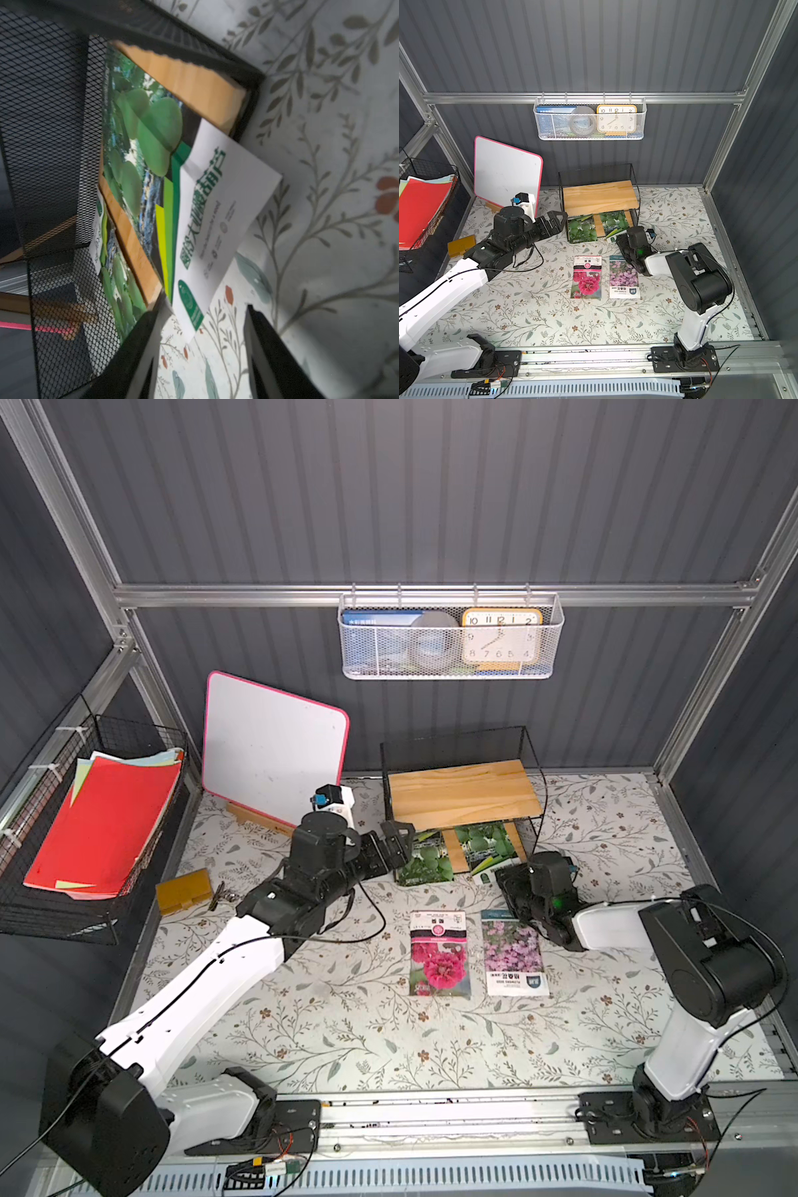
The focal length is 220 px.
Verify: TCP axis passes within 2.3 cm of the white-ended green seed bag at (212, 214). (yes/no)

No

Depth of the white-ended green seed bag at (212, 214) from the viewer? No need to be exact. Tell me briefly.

Close to 10 cm.

